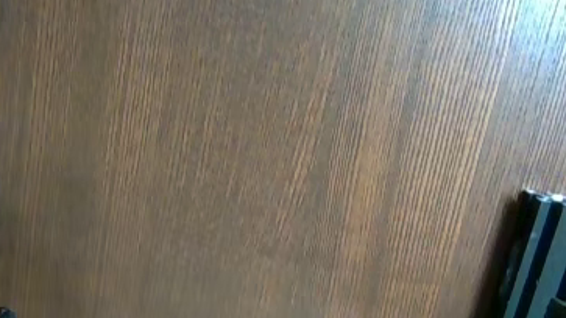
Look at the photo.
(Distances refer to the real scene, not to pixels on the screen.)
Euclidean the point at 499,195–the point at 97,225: 25.0 cm.
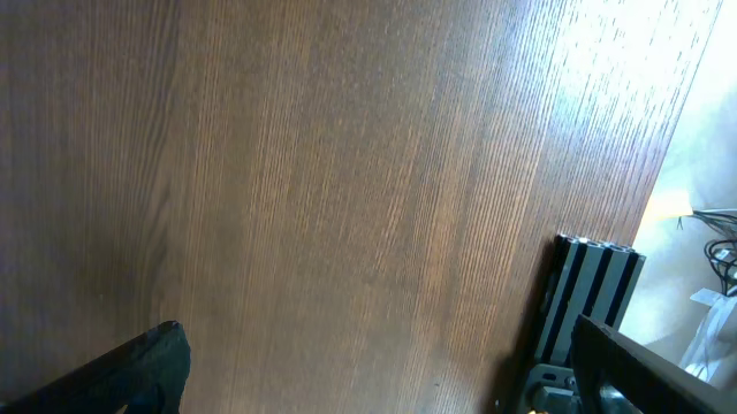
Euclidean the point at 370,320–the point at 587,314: 17.8 cm.
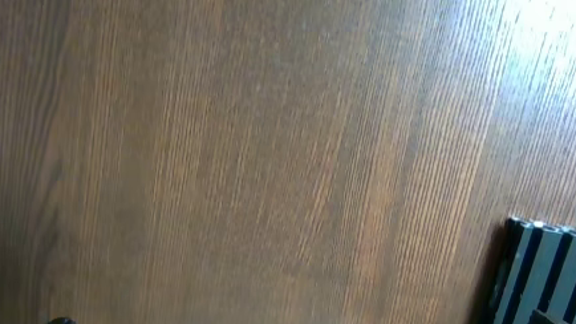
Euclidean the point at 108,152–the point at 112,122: 2.1 cm.
